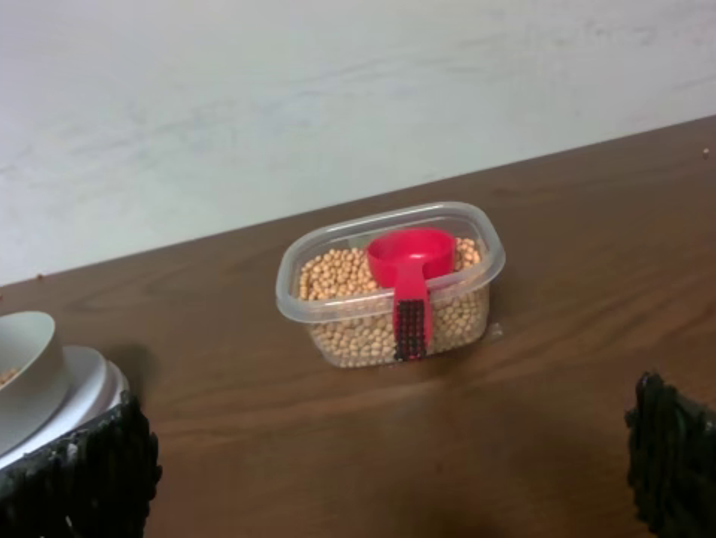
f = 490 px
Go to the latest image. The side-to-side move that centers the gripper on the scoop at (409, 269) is 1.7 cm to the right.
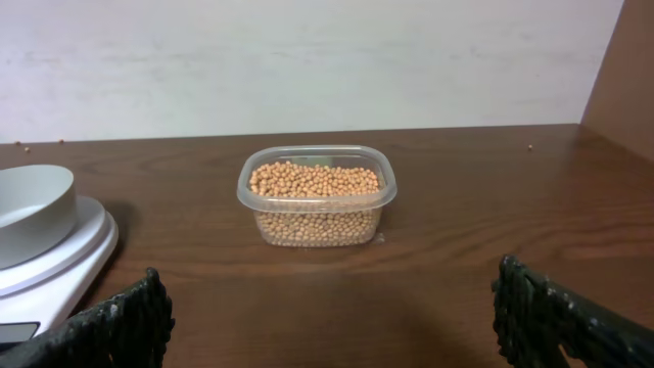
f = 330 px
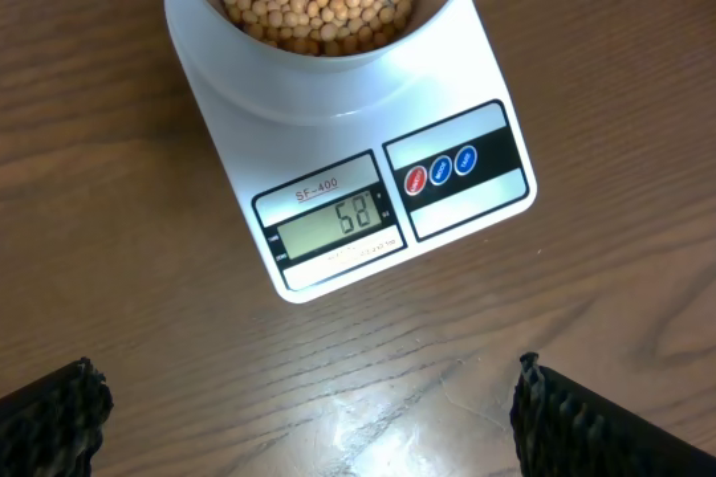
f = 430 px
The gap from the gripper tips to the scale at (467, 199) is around 16.7 cm.
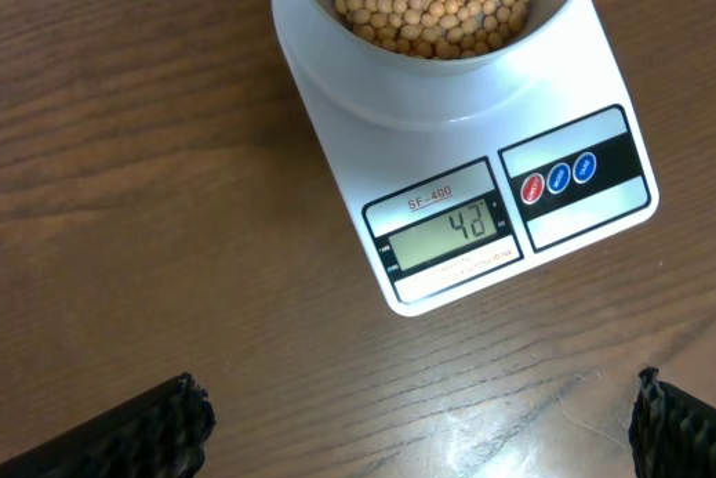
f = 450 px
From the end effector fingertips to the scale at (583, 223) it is 16.5 cm.
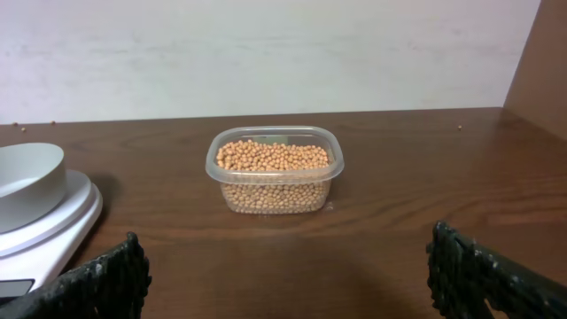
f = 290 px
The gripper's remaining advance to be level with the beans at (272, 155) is 27.0 cm.
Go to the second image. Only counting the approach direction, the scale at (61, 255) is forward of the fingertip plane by 16.7 cm.
